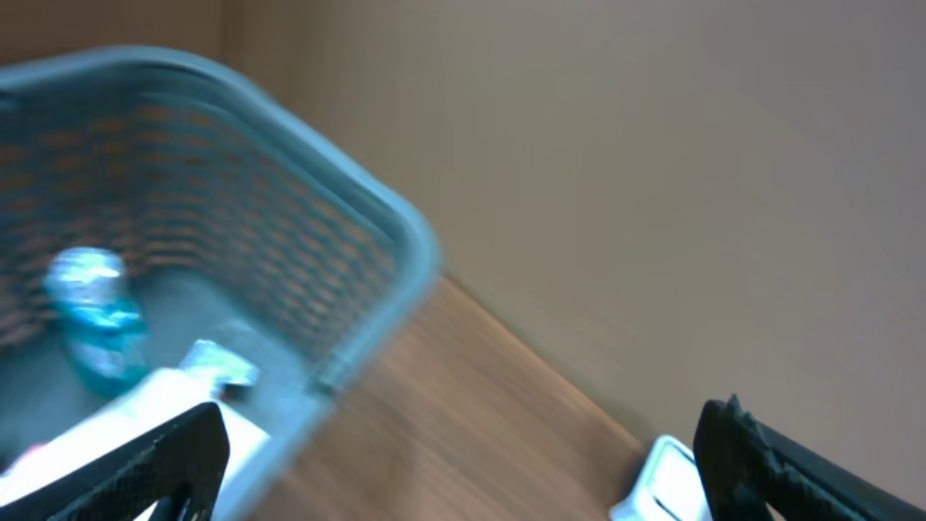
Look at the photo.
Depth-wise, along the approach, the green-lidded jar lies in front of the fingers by twenty-two centimetres.
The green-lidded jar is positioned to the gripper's left.
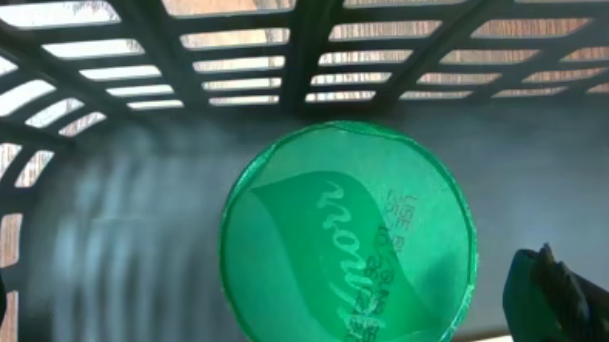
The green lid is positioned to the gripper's right.
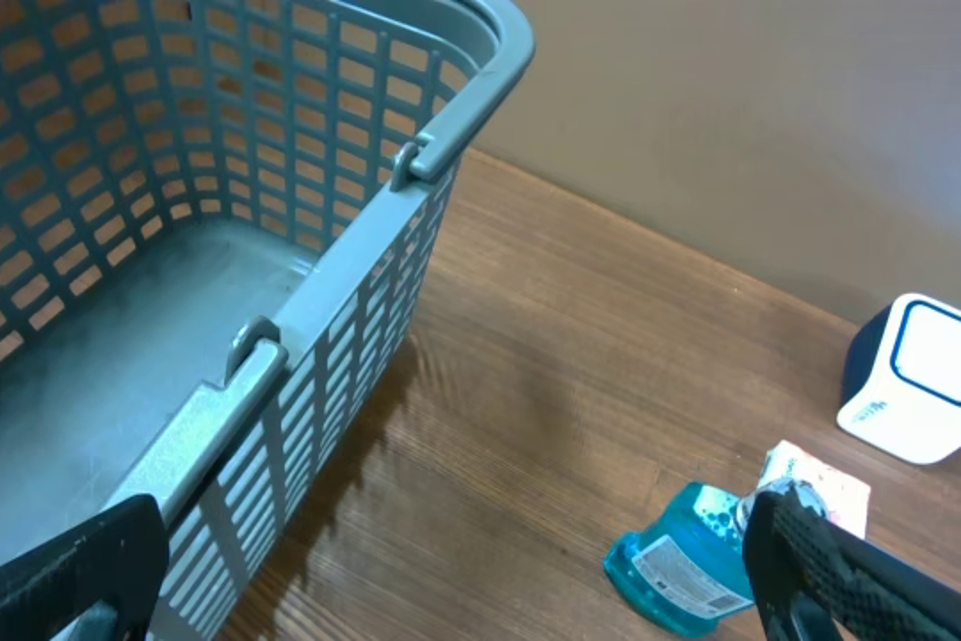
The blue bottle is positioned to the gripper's right.
